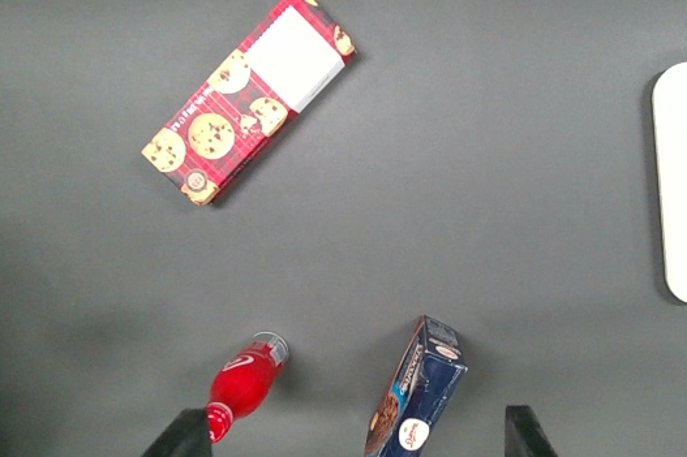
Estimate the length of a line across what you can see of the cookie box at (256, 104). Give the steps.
Actual span: about 8.6 cm
Opposite edges: (218, 67), (281, 128)
Span in the image = sqrt((281 - 218)^2 + (128 - 67)^2) = 88 px
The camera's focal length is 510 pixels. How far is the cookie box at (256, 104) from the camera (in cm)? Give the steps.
Distance = focal length * actual span / span in the image = 510 * 8.6 / 88 = 49.8 cm
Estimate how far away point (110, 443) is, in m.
0.627
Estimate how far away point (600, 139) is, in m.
0.561
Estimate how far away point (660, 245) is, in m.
0.583
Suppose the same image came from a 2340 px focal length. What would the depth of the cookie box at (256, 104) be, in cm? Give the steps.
Distance = focal length * actual span / span in the image = 2340 * 8.6 / 88 = 228.7 cm
